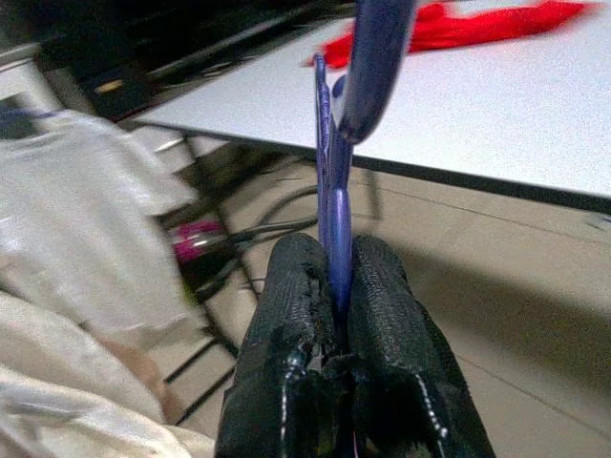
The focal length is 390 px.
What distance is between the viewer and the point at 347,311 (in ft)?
0.243

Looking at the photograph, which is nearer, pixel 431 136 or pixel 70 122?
pixel 431 136

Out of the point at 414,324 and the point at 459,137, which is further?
the point at 459,137

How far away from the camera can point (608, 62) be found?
41.6 cm

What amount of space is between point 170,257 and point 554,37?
2.627 feet

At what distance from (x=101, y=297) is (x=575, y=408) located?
3.434 feet

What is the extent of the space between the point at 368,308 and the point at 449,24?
2.322ft

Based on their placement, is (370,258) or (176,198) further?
(176,198)

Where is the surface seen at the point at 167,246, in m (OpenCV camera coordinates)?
(-0.303, 0.046, 0.863)

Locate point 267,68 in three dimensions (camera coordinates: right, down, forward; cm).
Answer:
(-7.9, -34.9, 85.4)

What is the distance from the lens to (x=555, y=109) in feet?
1.216

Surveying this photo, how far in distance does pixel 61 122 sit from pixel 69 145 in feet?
0.151

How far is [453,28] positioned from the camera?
623 mm

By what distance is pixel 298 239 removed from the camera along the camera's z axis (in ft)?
0.286

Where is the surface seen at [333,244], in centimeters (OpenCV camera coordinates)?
(0.6, 0.4, 8.1)

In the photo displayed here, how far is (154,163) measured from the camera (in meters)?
0.759

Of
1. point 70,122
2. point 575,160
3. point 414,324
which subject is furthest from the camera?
point 70,122

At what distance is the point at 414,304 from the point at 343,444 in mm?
26

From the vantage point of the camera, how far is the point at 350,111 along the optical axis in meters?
0.061

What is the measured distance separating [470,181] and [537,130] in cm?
9.1

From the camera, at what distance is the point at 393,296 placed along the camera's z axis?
0.069 metres

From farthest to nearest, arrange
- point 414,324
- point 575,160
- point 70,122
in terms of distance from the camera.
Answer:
point 70,122 → point 575,160 → point 414,324

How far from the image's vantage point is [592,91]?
0.377m
